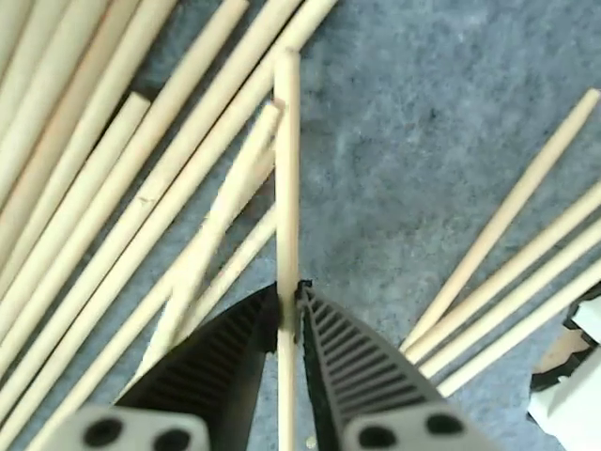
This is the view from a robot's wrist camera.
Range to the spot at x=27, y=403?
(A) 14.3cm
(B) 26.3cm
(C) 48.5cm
A

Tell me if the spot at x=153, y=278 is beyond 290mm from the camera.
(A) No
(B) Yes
A

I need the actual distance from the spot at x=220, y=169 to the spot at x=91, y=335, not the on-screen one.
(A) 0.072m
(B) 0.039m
A

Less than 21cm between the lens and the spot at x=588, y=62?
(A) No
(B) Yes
B

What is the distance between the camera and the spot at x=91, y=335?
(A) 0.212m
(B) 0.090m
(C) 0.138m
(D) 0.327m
C

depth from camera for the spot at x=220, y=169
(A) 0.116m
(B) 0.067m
A

